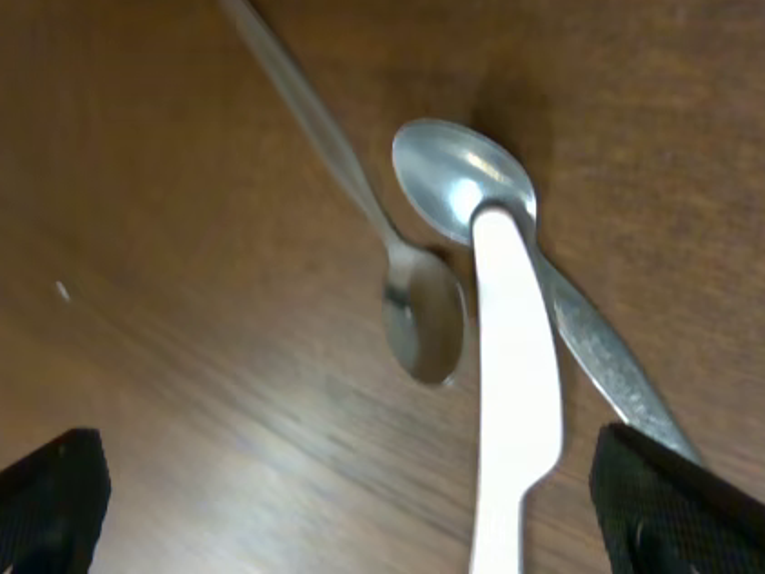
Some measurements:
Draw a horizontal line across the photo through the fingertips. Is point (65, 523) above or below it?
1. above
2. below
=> 2. below
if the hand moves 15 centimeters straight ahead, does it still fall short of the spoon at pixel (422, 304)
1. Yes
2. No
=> 2. No
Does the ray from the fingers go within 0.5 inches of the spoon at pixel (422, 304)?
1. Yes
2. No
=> 2. No
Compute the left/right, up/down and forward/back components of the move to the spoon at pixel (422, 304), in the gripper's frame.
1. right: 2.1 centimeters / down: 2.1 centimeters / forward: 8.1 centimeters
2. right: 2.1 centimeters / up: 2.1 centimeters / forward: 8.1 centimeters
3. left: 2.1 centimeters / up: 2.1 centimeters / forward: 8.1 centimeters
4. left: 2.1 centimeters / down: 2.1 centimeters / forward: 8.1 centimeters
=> 1. right: 2.1 centimeters / down: 2.1 centimeters / forward: 8.1 centimeters
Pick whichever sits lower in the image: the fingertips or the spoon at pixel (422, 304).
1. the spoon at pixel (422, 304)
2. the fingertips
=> 2. the fingertips
